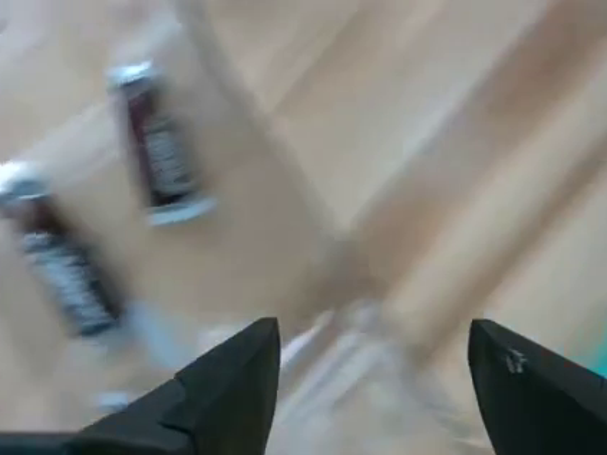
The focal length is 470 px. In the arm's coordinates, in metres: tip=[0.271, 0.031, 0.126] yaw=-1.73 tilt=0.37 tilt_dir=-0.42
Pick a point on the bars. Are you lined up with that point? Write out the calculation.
Bars: pixel (155, 141)
Going straight down, the gripper lands at: (332, 300)
Offset right in the picture ~ -0.086 m
Offset up in the picture ~ 0.078 m
Picture right, in the arm's axes = (cos(yaw), sin(yaw)) = (cos(-1.73), sin(-1.73)) = (-0.159, -0.987)
Picture up, in the arm's axes = (-sin(yaw), cos(yaw)) = (0.987, -0.159)
Move = offset right * picture right + offset up * picture up = -0.086 * (-0.159, -0.987) + 0.078 * (0.987, -0.159) = (0.091, 0.072) m
Target = tip + move = (0.271, 0.031) + (0.091, 0.072) = (0.362, 0.103) m
Length of the move = sqrt(0.091**2 + 0.072**2) = 0.116 m
Lined up (within 0.02 m)? 0.116 >= 0.02, so no
